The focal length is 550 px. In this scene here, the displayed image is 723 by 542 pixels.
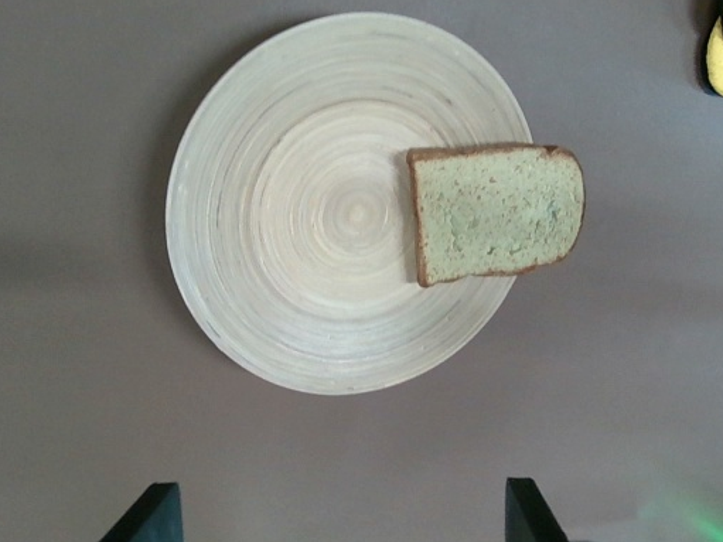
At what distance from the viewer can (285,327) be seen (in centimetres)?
44.9

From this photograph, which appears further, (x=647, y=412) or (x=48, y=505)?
(x=647, y=412)

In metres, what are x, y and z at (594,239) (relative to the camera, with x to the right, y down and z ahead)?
(0.245, -0.033, 0.566)

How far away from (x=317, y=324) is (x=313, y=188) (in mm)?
114

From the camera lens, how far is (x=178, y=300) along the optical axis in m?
0.44

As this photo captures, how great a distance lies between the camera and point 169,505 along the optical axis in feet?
0.47

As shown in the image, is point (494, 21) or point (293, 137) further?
point (494, 21)

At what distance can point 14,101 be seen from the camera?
350mm

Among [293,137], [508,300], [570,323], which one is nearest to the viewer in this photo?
[293,137]

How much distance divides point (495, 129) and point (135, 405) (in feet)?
1.22

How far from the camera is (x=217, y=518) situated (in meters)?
0.52

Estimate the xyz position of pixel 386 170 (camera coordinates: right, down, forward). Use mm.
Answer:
(21, -81, 446)

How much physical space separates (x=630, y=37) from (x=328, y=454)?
48.7 cm

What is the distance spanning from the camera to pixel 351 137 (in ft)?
1.40

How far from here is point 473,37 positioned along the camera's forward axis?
0.44 metres

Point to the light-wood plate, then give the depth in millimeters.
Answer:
(286, 205), 427 millimeters

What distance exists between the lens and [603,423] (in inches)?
27.02

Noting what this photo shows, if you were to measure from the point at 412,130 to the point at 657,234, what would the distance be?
0.34 meters

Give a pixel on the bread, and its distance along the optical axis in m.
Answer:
(498, 214), 0.447 m
